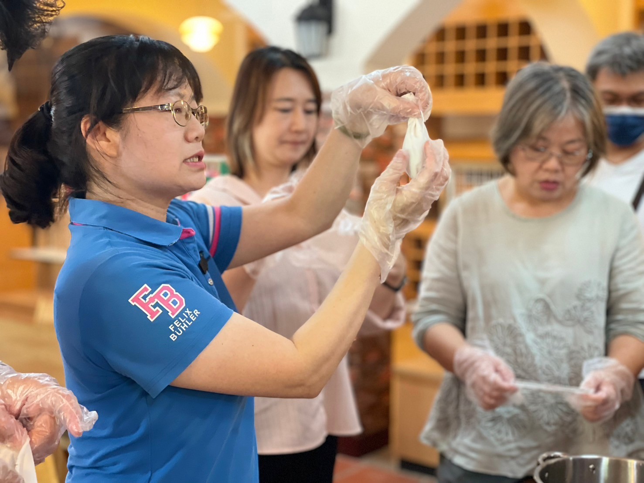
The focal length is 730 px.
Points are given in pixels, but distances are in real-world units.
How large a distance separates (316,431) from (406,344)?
287 centimetres

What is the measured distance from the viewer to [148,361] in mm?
1043

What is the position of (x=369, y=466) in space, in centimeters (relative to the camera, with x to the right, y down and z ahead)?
(30, 140, 455)

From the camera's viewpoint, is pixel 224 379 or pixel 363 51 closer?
pixel 224 379

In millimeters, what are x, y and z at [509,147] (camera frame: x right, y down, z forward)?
(489, -245, 1913)

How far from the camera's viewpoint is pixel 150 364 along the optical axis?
1044 millimetres

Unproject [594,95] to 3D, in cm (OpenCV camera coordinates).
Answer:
(70, -38, 189)

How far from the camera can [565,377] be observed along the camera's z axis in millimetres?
1850

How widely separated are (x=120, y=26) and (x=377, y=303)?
6.15 meters

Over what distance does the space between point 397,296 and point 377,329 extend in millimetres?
111

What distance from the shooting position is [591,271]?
6.07 feet

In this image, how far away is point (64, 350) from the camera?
1120 mm

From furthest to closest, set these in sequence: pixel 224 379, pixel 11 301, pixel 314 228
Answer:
pixel 11 301, pixel 314 228, pixel 224 379

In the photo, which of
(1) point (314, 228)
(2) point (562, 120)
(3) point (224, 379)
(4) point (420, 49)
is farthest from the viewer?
(4) point (420, 49)

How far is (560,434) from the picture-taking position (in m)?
1.86

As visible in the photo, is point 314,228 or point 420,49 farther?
point 420,49

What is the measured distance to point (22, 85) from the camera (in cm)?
845

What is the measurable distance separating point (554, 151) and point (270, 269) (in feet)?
2.56

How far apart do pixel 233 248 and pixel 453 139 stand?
4.29m

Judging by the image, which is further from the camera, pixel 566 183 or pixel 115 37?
pixel 566 183

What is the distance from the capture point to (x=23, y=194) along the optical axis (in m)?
1.23

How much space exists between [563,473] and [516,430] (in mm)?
432

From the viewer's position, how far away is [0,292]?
795 cm
